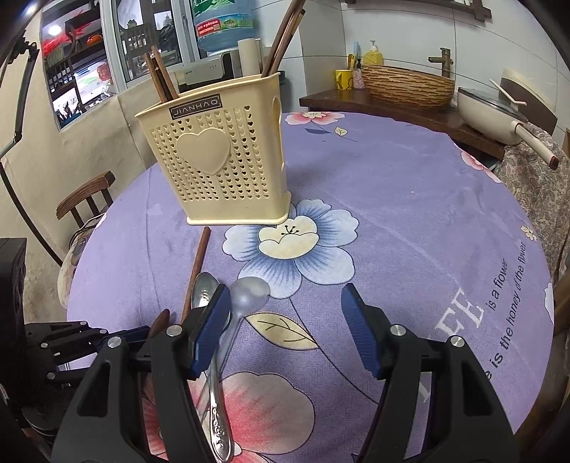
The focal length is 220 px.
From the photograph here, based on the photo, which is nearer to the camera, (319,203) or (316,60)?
(319,203)

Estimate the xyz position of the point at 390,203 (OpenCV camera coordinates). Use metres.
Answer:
(0.128, -0.032, 0.243)

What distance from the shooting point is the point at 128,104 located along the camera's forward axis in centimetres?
66.1

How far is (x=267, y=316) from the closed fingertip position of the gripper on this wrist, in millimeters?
55

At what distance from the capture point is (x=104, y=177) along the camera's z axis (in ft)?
1.527

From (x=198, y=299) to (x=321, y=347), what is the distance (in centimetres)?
10.6

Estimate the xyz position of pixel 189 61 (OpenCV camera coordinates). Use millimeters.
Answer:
(-485, -861, 791)

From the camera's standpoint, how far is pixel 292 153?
0.371 m

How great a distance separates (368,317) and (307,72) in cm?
97.8

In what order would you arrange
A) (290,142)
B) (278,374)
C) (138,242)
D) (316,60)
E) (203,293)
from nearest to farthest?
(278,374) → (203,293) → (138,242) → (290,142) → (316,60)

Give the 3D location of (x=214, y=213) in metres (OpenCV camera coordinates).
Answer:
(-0.083, -0.020, 0.251)

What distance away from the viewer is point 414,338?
6.7 centimetres

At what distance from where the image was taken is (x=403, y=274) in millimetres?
174

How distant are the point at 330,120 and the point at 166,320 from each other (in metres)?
0.523

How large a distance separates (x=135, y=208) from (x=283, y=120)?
0.405 metres

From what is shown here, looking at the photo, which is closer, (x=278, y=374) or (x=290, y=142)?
(x=278, y=374)

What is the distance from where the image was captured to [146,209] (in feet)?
1.019

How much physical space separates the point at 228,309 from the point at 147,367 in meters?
0.058

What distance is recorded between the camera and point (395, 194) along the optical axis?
0.255m

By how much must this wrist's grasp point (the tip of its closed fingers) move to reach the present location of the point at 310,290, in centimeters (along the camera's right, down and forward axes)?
(2.1, 1.5, 5.3)

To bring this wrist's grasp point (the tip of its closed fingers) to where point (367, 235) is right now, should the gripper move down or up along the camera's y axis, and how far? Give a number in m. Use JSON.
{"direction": "up", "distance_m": 0.031}

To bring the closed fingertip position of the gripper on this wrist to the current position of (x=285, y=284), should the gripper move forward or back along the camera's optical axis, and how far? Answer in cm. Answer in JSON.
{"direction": "forward", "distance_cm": 6.1}

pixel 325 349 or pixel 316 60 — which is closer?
pixel 325 349

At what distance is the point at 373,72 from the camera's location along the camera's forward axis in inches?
22.40

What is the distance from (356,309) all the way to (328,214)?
0.531 ft

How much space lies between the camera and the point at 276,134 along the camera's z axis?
0.186 meters

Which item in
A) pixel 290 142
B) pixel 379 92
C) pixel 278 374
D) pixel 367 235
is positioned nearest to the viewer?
pixel 278 374
